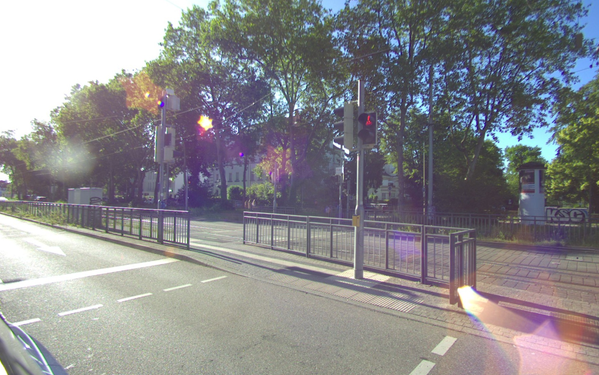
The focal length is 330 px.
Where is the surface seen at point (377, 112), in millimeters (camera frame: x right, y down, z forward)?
(1321, -1244, 5570)

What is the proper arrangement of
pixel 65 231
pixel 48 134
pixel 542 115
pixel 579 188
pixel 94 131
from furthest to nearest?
pixel 48 134
pixel 94 131
pixel 579 188
pixel 542 115
pixel 65 231

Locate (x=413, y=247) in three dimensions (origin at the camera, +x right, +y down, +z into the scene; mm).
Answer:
(3394, 1723, 9750)

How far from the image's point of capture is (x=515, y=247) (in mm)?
10292

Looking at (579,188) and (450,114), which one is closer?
(450,114)

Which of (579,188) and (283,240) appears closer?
(283,240)

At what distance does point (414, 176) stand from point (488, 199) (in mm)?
23576

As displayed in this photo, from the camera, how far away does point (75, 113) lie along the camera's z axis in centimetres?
4445

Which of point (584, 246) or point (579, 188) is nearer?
point (584, 246)

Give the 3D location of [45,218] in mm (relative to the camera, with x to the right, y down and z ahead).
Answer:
(-13826, 1635, 17811)

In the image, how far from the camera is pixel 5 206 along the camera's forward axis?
27324mm

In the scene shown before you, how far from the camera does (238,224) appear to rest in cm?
1899

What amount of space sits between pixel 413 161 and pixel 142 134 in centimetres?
4505

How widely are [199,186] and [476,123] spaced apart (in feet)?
109

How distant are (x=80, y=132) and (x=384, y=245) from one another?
4982 centimetres

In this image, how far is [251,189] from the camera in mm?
58602

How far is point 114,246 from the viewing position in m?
9.68

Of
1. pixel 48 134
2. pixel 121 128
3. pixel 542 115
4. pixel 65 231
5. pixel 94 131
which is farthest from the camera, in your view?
pixel 48 134

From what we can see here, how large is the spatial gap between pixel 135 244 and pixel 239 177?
56.4 meters

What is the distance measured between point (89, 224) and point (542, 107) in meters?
27.3

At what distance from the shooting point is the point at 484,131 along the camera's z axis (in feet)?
76.4

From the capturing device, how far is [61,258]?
7794 mm

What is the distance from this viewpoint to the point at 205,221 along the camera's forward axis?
20.8m
